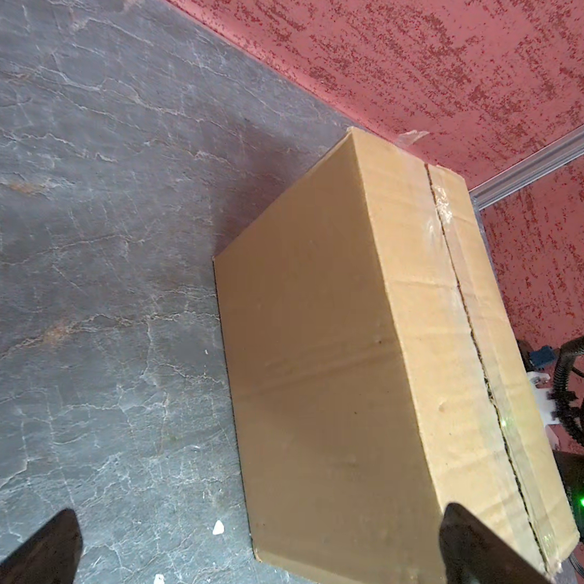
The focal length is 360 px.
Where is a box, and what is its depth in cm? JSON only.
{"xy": [384, 408], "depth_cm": 17.4}
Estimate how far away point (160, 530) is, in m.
0.240
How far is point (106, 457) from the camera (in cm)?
23.3
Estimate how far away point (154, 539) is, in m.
0.236
